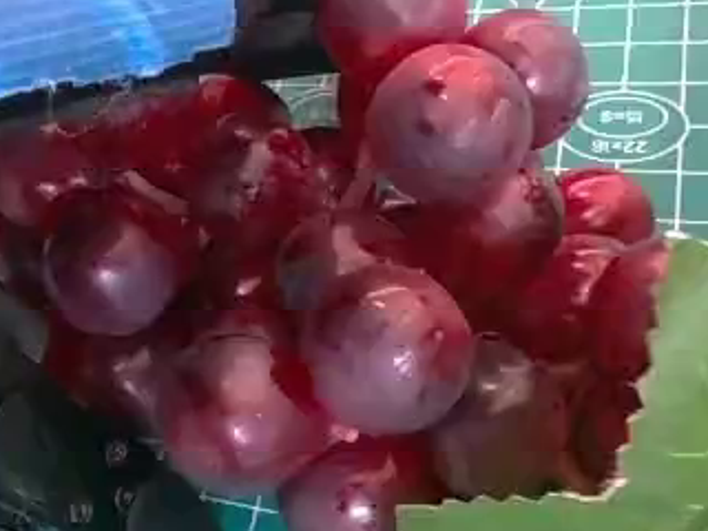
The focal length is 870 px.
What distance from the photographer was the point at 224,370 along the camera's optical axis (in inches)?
3.79

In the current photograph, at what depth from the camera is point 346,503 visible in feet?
0.327

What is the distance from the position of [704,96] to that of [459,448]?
94mm

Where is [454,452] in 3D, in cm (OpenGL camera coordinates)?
(1.1, -2.1, -10.1)

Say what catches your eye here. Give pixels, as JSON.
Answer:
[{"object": "green leaf", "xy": [678, 483]}]

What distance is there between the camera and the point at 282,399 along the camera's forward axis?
0.096 metres

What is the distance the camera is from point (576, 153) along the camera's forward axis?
0.162 meters

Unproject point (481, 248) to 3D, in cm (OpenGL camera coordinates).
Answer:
(1.5, 0.2, -10.9)

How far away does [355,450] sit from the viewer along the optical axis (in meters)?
0.101

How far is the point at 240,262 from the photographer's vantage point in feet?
0.362

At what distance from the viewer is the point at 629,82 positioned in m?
0.168

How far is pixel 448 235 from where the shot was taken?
4.28 inches
